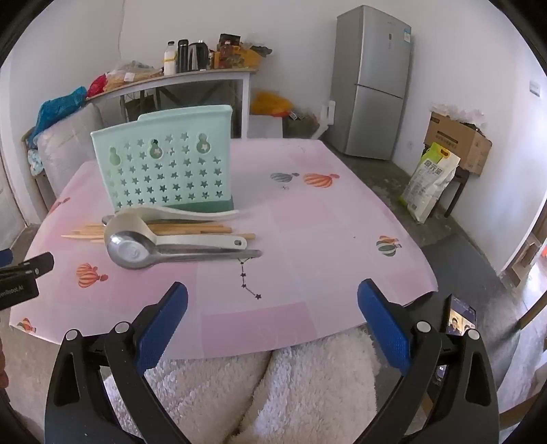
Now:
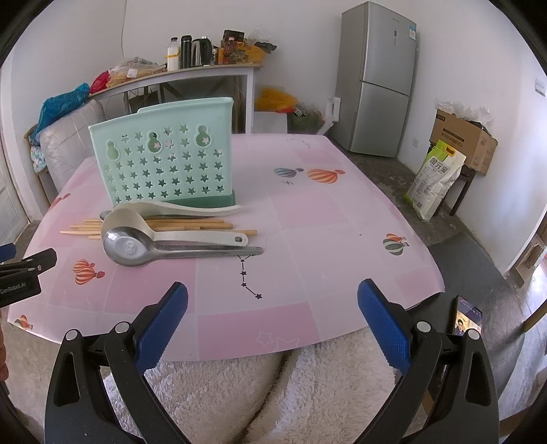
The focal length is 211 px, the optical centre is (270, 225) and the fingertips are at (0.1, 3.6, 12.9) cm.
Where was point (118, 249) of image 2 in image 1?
[121, 253]
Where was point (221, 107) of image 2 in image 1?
[220, 115]
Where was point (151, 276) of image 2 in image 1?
[154, 278]
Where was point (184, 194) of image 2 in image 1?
[185, 199]
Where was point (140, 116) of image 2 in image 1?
[142, 123]
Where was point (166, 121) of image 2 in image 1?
[167, 128]
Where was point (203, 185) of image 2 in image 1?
[203, 191]
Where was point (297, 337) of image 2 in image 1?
[295, 334]
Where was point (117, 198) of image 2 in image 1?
[119, 203]
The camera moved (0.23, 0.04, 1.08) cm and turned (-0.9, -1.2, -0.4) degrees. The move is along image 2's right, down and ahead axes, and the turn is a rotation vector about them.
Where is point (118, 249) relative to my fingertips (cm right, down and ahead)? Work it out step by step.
Match in image 1: (121, 253)
Lens distortion: too large to triangulate
Estimated depth ≈ 17.4 cm
Right of the camera ≈ -15.7 cm
Down from the camera ≈ 2.5 cm
From the fingertips = (right, down, depth) - fingertips = (-15.7, 2.5, 17.4) - (0.1, 3.6, 12.9) = (-15.8, -1.1, 4.5) cm
Would the fingertips close on that exact spot? no
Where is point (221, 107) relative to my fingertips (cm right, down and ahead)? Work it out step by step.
Match in image 1: (220, 115)
Lens distortion: too large to triangulate
Estimated depth ≈ 19.0 cm
Right of the camera ≈ -5.2 cm
Down from the camera ≈ -12.4 cm
From the fingertips = (right, down, depth) - fingertips = (-5.2, -12.4, 19.0) - (0.1, 3.6, 12.9) = (-5.3, -16.0, 6.1) cm
Would the fingertips close on that exact spot? no
